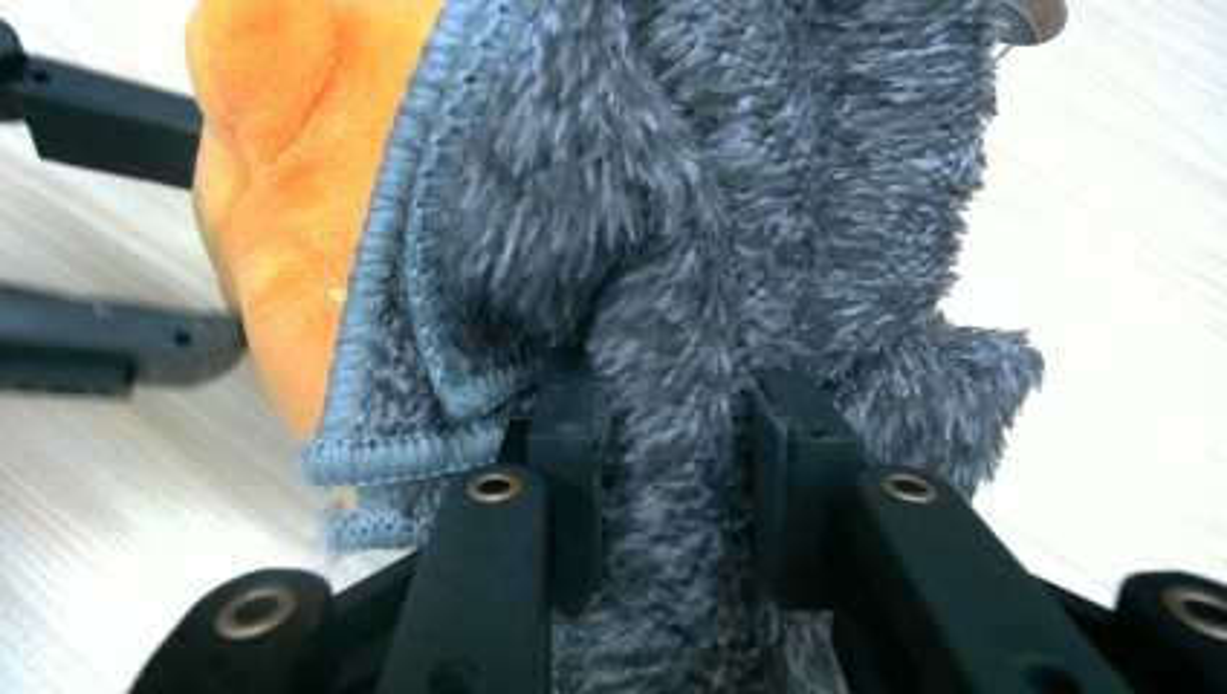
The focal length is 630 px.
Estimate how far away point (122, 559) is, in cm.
17.6
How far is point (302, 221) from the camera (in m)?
0.102
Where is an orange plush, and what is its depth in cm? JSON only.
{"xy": [293, 174], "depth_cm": 10.2}
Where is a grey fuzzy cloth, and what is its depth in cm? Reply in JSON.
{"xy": [695, 218], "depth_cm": 8.4}
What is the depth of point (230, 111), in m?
0.100
